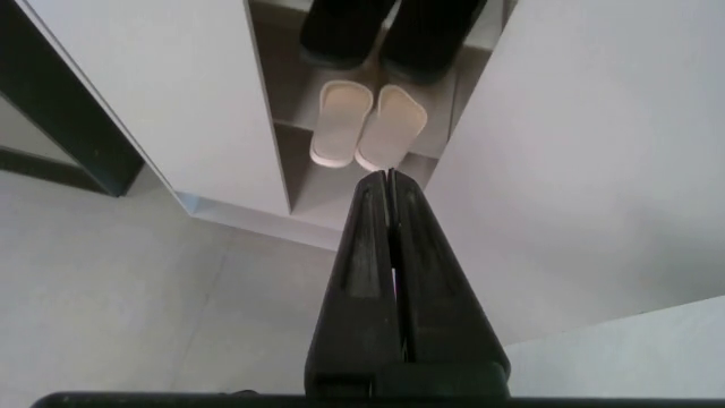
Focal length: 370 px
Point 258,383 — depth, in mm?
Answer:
795
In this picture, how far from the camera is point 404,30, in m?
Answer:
0.414
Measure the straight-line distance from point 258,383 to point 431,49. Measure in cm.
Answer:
74.6
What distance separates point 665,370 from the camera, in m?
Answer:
0.856
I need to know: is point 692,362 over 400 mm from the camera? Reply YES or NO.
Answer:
YES
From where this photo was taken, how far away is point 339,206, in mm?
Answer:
785
